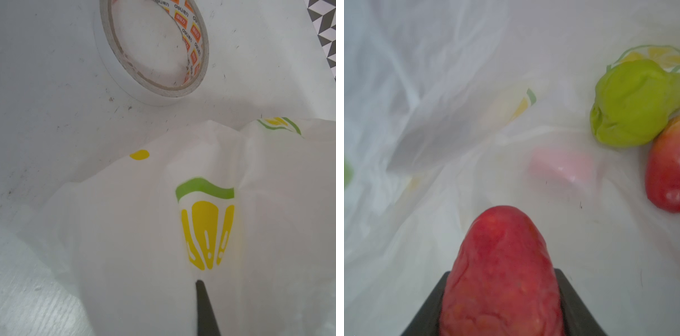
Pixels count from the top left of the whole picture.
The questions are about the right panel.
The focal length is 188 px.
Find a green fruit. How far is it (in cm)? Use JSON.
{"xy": [630, 105], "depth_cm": 14.7}
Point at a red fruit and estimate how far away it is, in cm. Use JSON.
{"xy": [499, 247], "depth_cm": 7.7}
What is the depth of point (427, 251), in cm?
20.1
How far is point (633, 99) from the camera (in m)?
0.145
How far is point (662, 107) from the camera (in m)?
0.143
